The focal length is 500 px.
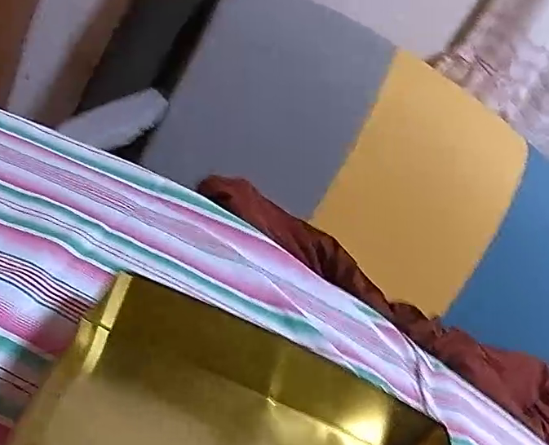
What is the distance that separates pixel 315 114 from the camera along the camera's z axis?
1.056 m

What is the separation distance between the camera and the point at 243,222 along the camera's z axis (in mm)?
579

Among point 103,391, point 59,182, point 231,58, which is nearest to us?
point 103,391

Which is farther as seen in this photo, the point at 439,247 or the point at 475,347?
the point at 439,247

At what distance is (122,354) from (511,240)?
1.035 m

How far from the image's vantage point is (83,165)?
539 millimetres

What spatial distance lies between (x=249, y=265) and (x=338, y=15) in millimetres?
778

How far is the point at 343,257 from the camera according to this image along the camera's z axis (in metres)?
0.688

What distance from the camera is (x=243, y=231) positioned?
1.840 ft

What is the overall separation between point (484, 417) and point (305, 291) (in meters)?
0.278

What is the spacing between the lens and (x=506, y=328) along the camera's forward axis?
44.81 inches

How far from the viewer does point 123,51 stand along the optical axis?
1.100 meters

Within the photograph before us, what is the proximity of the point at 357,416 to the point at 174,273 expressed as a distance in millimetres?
199

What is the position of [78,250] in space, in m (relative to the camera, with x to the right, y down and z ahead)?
(-0.161, 0.020, 0.393)

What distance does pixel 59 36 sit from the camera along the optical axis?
128.0 centimetres

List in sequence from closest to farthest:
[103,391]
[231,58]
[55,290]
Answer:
[103,391], [55,290], [231,58]

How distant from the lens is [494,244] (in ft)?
3.612

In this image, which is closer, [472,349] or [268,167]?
[472,349]

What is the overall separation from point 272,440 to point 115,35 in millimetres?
1072

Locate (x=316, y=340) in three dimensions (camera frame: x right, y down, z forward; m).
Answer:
(0.039, 0.105, 0.449)

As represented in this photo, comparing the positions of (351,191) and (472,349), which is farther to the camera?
(351,191)

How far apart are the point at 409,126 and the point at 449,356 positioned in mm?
594

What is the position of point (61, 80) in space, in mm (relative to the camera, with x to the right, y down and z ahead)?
(-573, -439, 1323)
